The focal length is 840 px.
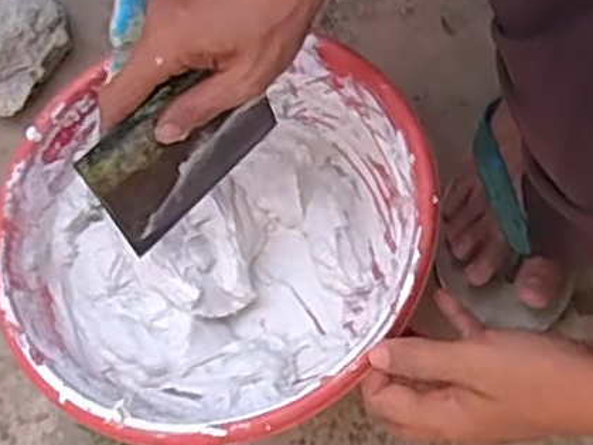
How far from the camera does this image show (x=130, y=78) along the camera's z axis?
1.334 ft

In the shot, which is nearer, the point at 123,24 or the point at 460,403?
the point at 460,403

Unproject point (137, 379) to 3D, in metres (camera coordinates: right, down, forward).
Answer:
(-0.096, 0.094, 0.520)

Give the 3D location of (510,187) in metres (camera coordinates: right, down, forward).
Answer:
(0.140, -0.024, 0.553)

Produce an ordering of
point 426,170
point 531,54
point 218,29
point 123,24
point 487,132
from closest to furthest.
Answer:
point 531,54 < point 218,29 < point 426,170 < point 123,24 < point 487,132

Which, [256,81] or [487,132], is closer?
[256,81]

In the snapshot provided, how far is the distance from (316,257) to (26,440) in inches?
8.75

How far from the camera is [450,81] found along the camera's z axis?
2.027 ft

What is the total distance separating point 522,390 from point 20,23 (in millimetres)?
409

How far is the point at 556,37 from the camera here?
22.4cm

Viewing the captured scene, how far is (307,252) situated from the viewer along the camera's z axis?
1.814 ft

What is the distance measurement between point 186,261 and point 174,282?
0.016 m

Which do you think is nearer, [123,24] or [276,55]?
[276,55]

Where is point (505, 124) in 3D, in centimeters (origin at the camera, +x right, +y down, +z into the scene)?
(14.4, -6.8, 57.3)

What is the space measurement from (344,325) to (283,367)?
0.049 metres

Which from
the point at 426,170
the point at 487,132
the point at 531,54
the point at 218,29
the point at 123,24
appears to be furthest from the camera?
the point at 487,132

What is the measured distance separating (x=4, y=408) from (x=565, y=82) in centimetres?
45.6

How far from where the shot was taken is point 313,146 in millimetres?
564

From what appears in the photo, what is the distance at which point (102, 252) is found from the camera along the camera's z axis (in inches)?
21.13

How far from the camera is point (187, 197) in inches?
19.11

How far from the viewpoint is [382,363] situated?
429 millimetres

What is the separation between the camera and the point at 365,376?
17.08 inches

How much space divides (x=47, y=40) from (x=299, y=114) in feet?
0.623
